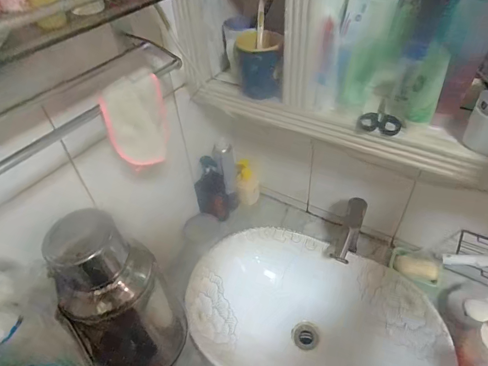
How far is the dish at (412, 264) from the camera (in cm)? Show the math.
Opposite edges: (390, 258), (441, 272)
Physical span ≈ 13.4 cm
Span in pixels = √((441 − 390)² + (272 − 258)²) = 53 px
Focal length ≈ 330 px
Depth = focal length × physical span / span in pixels = 330 × 13.4 / 53 = 83.4 cm
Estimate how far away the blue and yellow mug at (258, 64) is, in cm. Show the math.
Opposite edges: (255, 29), (255, 99)
Physical span ≈ 13.4 cm
Span in pixels = 99 − 29 = 70 px
Depth = focal length × physical span / span in pixels = 330 × 13.4 / 70 = 63.2 cm
